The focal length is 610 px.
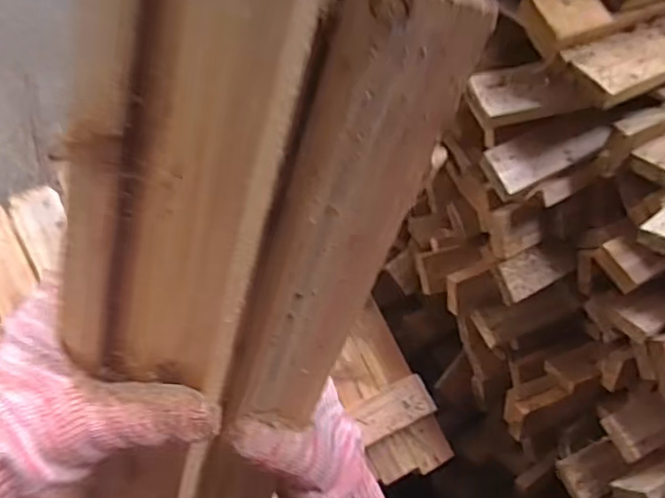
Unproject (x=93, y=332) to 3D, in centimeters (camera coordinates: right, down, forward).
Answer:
(-10.4, 3.7, 26.1)

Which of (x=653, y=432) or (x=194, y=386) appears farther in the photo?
(x=653, y=432)

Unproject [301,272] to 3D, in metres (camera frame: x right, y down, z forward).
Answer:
(-0.013, 0.011, 0.257)

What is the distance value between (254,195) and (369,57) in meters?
0.060

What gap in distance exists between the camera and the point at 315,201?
0.775 ft

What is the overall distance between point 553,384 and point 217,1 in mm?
699

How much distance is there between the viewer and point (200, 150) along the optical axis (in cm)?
21.6

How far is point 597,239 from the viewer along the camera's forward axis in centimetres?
68.3

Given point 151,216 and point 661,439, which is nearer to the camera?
point 151,216

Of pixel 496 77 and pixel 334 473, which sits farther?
pixel 496 77

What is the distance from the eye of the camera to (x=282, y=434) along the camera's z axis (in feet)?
1.015

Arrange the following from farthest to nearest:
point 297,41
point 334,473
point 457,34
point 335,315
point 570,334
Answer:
point 570,334, point 334,473, point 335,315, point 457,34, point 297,41

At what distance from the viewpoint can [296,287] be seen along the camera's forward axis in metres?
0.262

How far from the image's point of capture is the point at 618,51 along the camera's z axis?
60.9 cm

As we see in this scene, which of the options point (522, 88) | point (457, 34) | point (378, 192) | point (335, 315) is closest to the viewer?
point (457, 34)

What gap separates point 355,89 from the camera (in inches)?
8.39

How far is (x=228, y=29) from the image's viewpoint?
196 millimetres

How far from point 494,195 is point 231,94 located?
1.653ft

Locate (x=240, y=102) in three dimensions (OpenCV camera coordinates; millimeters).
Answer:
(-30, -46, 204)

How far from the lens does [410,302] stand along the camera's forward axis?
100.5cm

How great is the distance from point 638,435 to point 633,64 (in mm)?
401

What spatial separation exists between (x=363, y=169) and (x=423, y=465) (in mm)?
643
